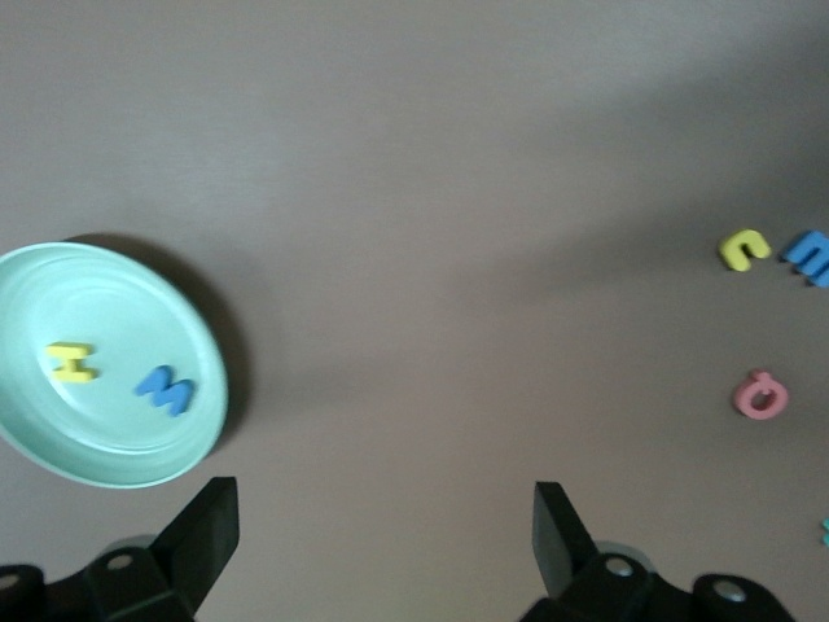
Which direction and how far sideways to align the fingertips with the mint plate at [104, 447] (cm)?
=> left 24.7 cm
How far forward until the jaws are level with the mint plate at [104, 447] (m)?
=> 0.237 m
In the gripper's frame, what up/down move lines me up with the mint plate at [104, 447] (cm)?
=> down 6.6 cm
